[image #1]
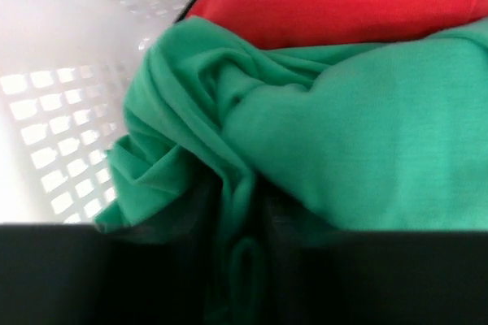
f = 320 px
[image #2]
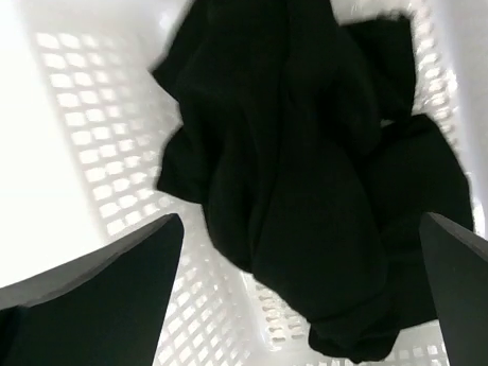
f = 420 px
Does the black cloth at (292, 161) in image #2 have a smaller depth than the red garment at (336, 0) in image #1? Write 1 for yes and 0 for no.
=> 0
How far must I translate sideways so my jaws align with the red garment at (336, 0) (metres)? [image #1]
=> Right 0.036 m
